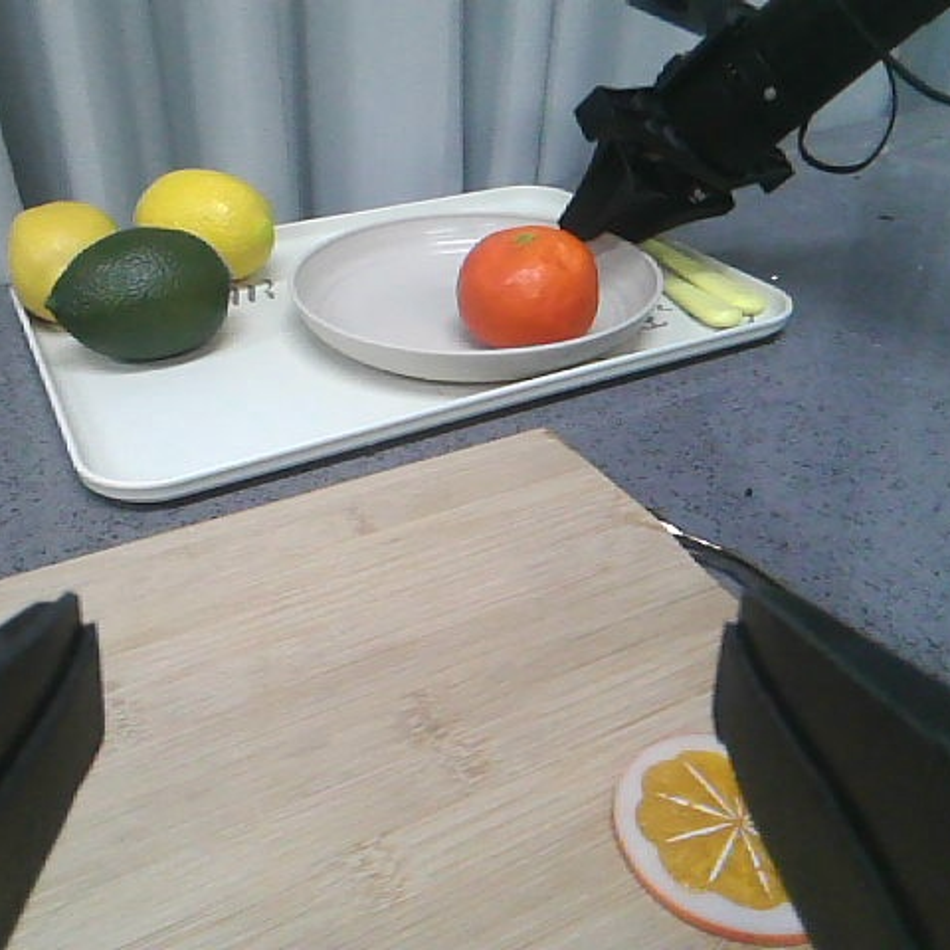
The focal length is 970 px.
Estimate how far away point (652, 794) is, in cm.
24.8
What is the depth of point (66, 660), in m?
0.097
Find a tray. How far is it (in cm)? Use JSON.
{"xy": [268, 400], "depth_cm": 46.1}
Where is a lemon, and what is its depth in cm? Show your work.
Position in the image: (204, 202)
Endpoints: (155, 182), (272, 247)
Size in the image = sqrt((272 - 155)^2 + (247 - 182)^2) = 134 px
Real size ≈ 7.5 cm
Distance = focal length * real size / size in the image = 970 * 7.5 / 134 = 54.3 cm
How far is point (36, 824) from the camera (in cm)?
9.1
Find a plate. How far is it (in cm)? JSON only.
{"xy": [373, 291], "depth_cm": 57.4}
